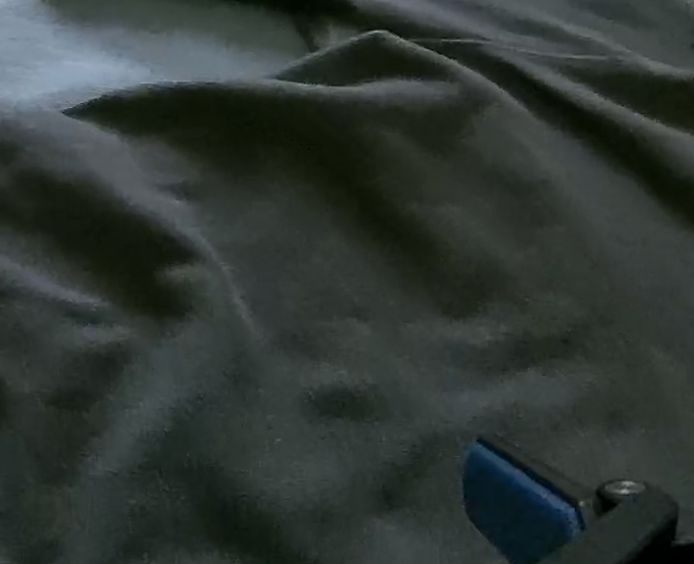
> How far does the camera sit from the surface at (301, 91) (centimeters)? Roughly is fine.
I'd estimate 25 centimeters.
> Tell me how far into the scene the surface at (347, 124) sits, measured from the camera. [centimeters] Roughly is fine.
I'd say 25 centimeters.
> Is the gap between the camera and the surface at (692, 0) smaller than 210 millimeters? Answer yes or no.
No.
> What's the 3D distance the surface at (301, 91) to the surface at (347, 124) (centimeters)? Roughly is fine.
roughly 2 centimeters
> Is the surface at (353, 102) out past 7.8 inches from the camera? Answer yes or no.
Yes.
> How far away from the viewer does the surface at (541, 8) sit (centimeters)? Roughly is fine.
30 centimeters or so.
